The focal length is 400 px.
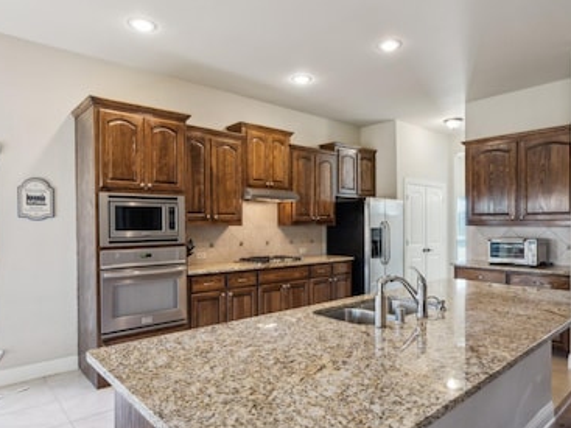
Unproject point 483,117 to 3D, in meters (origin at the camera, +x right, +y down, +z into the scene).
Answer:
(2.41, -1.16, 4.85)

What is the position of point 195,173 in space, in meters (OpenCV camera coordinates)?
(-0.89, -0.40, 4.12)

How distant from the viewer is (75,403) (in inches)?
117

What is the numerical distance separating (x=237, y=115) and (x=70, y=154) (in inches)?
73.8

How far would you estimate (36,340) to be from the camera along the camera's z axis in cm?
348

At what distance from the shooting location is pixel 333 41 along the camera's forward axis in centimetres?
343

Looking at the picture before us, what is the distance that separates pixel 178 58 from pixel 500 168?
355 centimetres

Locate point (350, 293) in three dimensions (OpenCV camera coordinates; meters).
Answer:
(0.87, 1.04, 5.19)

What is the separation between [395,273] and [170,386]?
4.50 meters

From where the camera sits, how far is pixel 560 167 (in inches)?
154

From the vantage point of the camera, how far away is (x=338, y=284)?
5012mm

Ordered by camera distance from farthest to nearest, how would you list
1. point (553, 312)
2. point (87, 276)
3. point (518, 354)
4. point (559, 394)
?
point (87, 276), point (559, 394), point (553, 312), point (518, 354)

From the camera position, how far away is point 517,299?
215 centimetres

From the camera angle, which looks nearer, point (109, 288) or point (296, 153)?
point (109, 288)

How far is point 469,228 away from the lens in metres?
5.01

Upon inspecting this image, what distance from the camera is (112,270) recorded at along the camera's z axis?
3.32 m

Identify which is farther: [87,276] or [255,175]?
[255,175]

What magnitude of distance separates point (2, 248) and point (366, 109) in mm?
4270

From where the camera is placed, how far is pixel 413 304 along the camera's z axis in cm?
214

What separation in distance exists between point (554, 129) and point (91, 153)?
14.2ft

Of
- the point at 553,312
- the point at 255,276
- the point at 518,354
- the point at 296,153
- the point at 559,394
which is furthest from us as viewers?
the point at 296,153

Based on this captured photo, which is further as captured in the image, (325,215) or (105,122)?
(325,215)

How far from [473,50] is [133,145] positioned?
10.0ft
